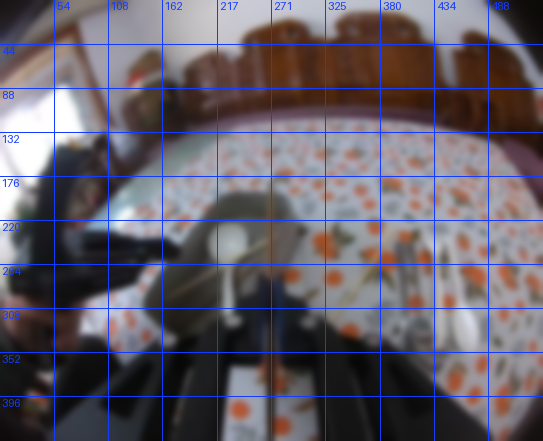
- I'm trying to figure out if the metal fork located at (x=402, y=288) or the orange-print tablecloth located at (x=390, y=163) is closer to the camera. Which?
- The metal fork.
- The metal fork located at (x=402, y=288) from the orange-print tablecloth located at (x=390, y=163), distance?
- Roughly 0.272 m in a straight line.
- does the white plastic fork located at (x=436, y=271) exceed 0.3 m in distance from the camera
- No
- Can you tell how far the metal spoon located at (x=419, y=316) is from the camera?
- Roughly 0.160 m from the viewpoint.
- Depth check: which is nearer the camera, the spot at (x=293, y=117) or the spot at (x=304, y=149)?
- The spot at (x=304, y=149) is in front.
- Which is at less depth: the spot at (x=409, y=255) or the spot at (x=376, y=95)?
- The spot at (x=409, y=255) sits closer.
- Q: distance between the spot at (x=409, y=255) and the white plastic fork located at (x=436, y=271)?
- ~0.045 m
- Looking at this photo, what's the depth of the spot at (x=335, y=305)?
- Maybe 0.202 m.
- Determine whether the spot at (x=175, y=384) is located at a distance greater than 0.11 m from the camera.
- No
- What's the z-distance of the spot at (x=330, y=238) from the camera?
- Roughly 0.266 m.
